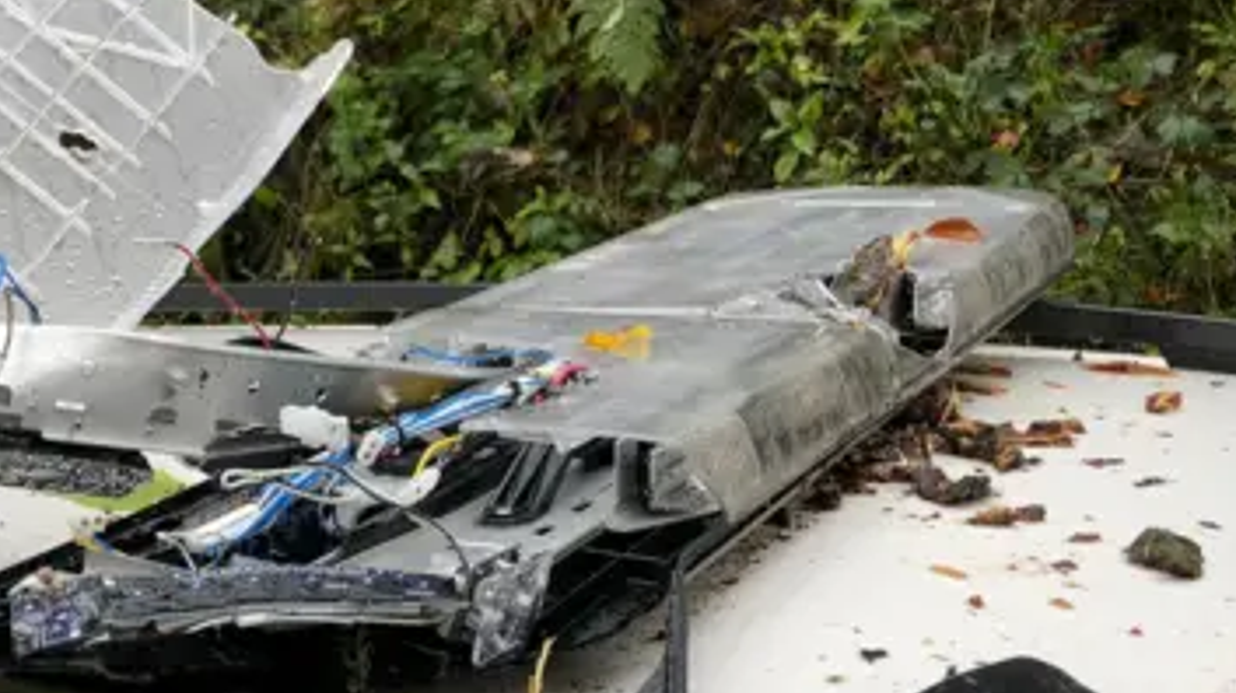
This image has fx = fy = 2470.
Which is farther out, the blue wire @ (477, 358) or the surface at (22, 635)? blue wire @ (477, 358)
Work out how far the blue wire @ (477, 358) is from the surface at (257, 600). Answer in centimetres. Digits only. 32.6
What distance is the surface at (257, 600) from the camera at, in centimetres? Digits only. 103.7
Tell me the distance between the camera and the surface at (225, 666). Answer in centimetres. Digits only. 106.5
